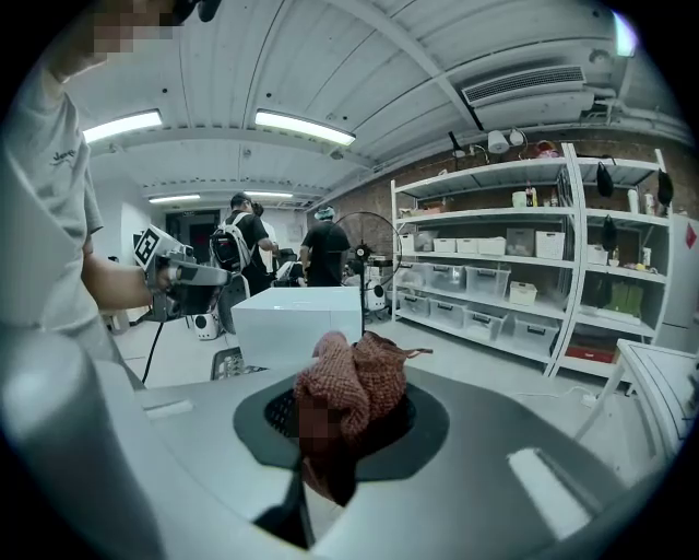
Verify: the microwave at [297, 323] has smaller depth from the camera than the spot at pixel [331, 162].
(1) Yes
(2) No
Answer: 1
